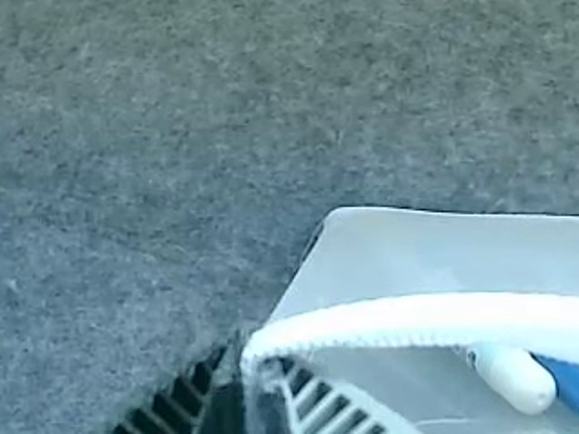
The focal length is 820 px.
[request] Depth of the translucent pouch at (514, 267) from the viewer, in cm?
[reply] I'd estimate 27.0 cm.
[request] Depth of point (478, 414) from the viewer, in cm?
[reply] I'd estimate 25.0 cm.
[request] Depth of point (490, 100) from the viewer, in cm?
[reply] I'd estimate 30.3 cm.
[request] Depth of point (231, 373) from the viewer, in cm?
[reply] I'd estimate 13.4 cm.
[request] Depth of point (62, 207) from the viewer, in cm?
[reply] I'd estimate 29.2 cm.
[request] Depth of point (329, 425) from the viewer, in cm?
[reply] I'd estimate 11.6 cm.
